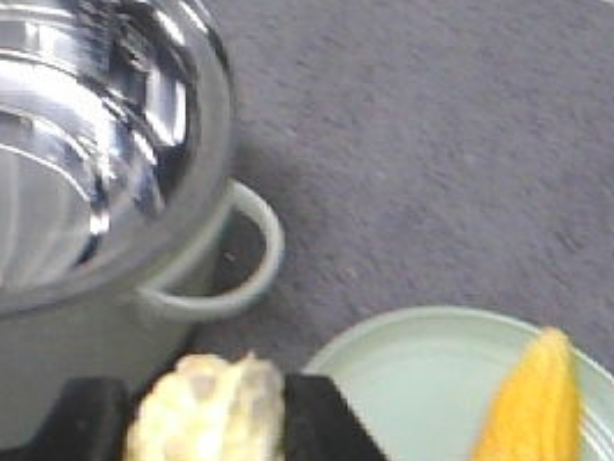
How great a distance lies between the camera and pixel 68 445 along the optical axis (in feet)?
0.322

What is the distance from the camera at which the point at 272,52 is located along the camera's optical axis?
2.309 feet

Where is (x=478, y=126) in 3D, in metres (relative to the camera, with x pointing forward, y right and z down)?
(0.699, 0.104, -0.063)

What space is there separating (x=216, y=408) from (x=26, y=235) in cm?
46.1

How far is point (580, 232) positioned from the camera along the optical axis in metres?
0.665

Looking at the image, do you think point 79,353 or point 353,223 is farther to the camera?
point 353,223

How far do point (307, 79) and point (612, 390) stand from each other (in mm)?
253

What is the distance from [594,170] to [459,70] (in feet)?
0.334

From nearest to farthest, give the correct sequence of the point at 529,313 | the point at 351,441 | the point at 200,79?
the point at 351,441
the point at 200,79
the point at 529,313

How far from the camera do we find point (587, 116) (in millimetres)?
722

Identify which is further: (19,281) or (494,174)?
(494,174)

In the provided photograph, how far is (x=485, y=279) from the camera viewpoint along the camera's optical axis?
634 mm

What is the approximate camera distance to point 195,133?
1.635 feet

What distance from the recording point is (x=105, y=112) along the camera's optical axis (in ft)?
1.892

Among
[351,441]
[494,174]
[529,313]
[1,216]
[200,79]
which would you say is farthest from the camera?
[494,174]

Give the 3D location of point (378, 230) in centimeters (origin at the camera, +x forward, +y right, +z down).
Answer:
(63.8, 4.0, 0.0)

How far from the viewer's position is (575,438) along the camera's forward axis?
539 millimetres

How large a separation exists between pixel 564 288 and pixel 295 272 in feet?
0.484

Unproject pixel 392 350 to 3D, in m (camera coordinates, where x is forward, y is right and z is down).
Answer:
(0.579, 0.043, 0.060)

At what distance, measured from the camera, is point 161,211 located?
1.540 ft

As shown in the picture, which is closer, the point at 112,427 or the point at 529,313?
the point at 112,427

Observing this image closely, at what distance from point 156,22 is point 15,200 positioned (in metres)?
0.116

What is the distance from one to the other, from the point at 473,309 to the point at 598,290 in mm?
73
